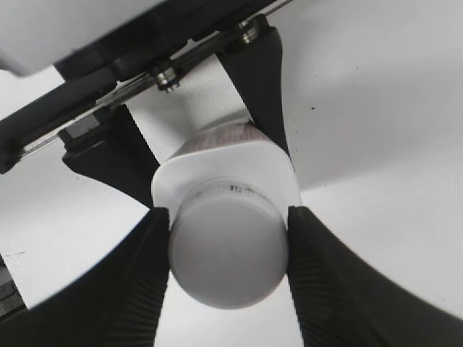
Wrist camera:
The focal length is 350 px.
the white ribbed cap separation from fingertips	0.8 inches
